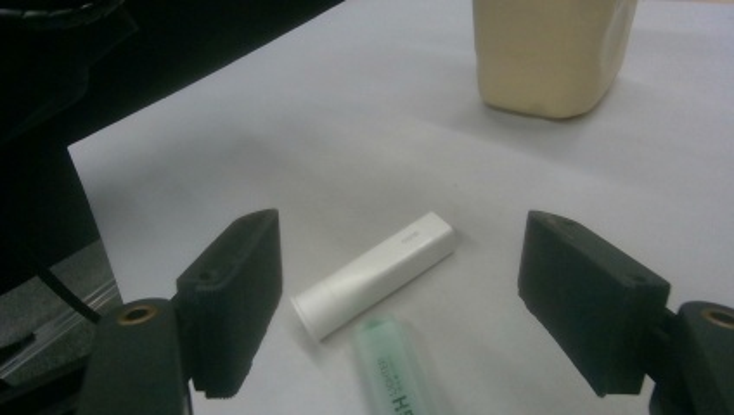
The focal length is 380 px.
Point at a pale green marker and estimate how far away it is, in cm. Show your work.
Pixel: (388, 362)
Edge pixels: (367, 377), (415, 363)
Apparent size = sqrt((415 - 367)^2 + (377 - 363)^2) = 50 px
Actual size ≈ 2.1 cm
Distance from the camera = focal length * actual size / apparent size = 380 * 2.1 / 50 = 16.0 cm
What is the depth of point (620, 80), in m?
0.279
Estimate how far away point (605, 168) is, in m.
0.223
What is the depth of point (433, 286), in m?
0.197
